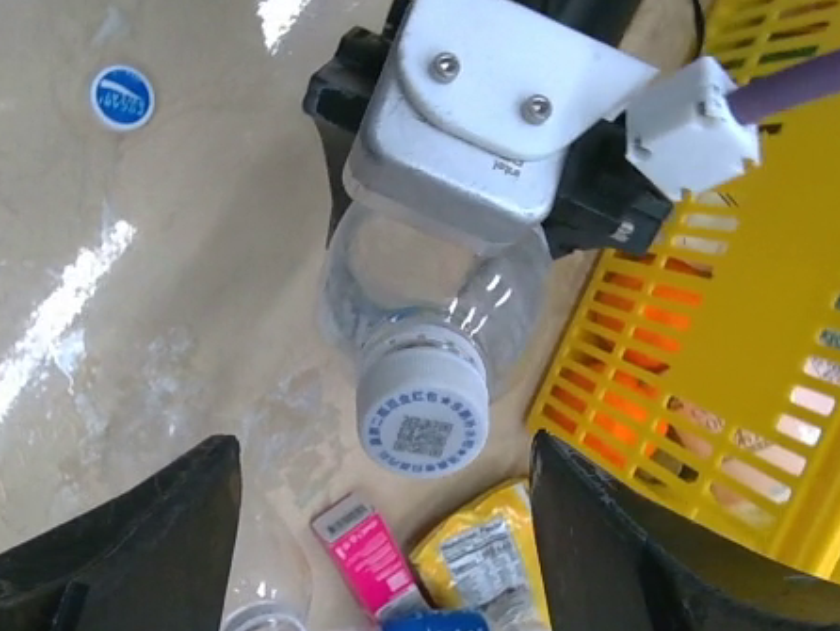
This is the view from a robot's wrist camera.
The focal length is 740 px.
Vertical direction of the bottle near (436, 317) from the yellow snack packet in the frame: up
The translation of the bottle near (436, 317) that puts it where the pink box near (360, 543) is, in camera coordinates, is 29 millimetres left, 122 millimetres down and 280 millimetres forward.
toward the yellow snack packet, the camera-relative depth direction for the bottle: farther
